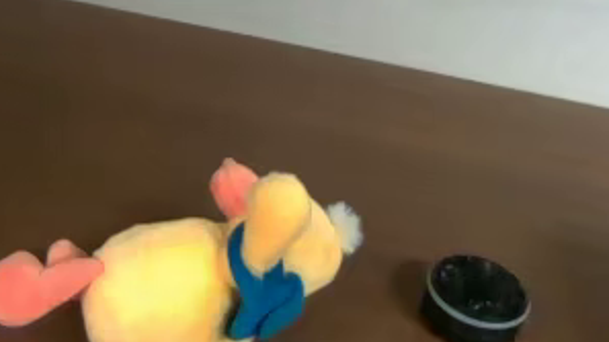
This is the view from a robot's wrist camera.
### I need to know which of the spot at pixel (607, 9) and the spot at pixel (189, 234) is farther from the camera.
The spot at pixel (607, 9)

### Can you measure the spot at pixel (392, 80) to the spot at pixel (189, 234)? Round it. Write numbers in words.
Thirty-five centimetres

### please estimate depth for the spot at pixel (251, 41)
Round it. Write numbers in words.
Sixty-two centimetres

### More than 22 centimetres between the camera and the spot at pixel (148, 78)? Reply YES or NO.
YES

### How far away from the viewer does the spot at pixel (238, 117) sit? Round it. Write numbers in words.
Fifty centimetres

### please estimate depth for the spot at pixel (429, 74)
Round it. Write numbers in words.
Sixty-one centimetres

